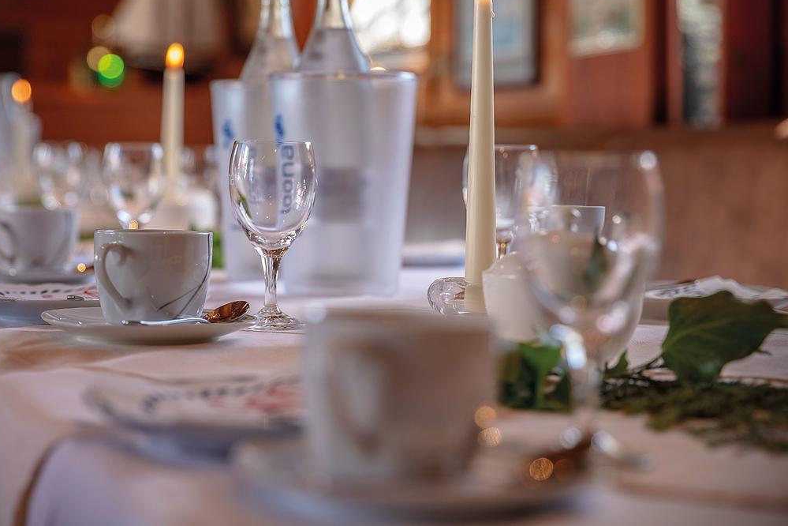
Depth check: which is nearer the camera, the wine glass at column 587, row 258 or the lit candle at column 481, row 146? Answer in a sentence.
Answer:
The wine glass is in front.
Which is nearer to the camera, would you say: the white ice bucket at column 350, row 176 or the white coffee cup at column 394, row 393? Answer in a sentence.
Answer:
Pretty sure it's the white coffee cup.
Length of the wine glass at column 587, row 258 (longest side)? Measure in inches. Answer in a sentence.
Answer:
My estimate is 6.1 in.
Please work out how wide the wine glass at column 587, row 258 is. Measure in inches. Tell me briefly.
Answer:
Looks like 3.0 in.
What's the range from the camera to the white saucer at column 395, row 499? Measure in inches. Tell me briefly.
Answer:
Estimated at 30.9 in.
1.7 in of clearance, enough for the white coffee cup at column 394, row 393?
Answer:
No
